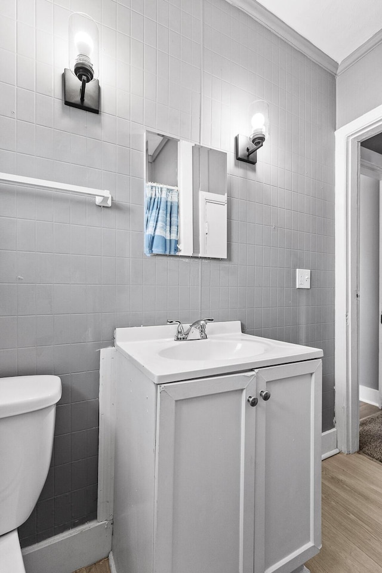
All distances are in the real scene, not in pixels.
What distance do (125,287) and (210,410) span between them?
0.59 meters

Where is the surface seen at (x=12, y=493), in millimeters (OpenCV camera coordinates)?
(-488, 566, 816)

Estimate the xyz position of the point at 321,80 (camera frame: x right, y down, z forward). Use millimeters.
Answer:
(818, -1293, 1874)

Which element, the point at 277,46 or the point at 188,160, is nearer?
the point at 188,160

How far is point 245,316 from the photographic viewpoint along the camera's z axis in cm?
151

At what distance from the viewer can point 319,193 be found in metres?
1.84

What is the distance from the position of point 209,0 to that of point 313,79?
78 cm

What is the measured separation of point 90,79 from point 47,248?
593mm

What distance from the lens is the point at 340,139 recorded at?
1.91 metres

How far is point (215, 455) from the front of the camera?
828 mm

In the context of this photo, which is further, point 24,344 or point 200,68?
point 200,68

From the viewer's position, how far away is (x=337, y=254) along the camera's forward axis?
1.90 metres

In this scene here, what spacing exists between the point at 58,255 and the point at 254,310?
3.14 feet

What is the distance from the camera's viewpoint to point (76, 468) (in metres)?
1.10

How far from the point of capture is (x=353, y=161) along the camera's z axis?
189 cm

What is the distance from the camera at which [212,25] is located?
1423mm

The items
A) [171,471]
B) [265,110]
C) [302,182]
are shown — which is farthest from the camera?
[302,182]

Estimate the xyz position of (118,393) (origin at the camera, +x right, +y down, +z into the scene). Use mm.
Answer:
(-271, 401, 1117)

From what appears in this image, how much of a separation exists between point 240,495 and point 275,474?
0.14 metres

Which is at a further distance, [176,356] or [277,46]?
[277,46]

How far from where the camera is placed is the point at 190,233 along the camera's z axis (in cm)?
133

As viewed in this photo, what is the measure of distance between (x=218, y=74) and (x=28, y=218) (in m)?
1.12

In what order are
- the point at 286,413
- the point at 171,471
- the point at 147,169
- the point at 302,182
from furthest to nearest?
the point at 302,182
the point at 147,169
the point at 286,413
the point at 171,471
